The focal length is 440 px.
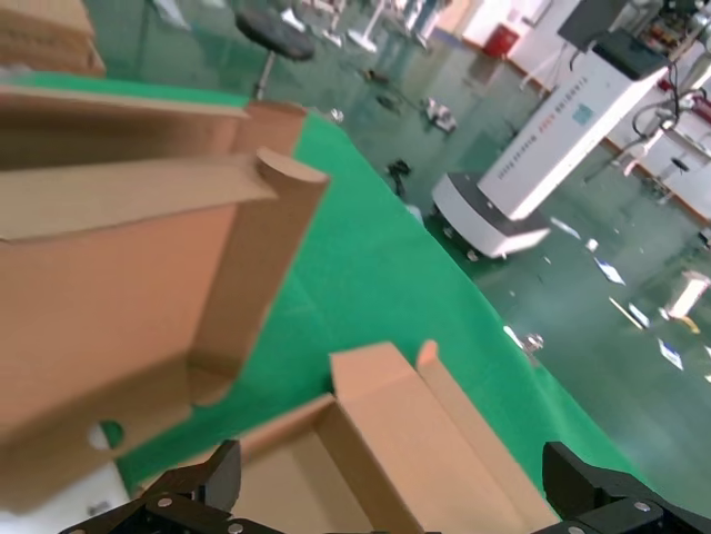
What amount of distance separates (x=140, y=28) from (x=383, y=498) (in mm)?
2948

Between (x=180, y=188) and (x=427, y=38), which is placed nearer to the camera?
(x=180, y=188)

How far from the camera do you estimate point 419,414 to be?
1.612 feet

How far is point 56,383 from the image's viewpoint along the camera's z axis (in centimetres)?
29.9

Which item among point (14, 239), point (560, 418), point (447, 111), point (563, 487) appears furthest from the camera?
point (447, 111)

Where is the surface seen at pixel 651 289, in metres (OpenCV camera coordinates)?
(2.432, 0.168, 3.569)

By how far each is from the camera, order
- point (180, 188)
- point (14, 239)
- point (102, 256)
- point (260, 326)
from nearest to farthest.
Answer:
point (14, 239)
point (180, 188)
point (102, 256)
point (260, 326)

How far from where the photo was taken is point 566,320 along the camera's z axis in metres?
2.47

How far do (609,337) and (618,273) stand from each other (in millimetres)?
1099

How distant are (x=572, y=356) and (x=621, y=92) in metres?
1.28

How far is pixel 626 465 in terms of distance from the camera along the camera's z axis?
0.63 meters

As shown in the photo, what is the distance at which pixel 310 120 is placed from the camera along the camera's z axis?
90.2 centimetres

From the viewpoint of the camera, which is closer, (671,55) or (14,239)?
(14,239)

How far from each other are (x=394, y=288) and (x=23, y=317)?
48.1cm

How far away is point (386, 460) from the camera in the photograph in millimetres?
394

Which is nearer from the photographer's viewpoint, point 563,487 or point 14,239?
point 563,487

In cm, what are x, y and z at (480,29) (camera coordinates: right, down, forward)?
(168.6, -330.0, 593.9)

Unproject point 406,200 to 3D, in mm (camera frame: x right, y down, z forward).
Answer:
(284, -405, 2575)

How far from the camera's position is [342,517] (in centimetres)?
38.9

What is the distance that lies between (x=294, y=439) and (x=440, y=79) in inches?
199.55

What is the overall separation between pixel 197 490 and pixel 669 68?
250.9cm

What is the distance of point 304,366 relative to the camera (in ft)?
1.59

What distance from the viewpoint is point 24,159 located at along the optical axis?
0.785 ft
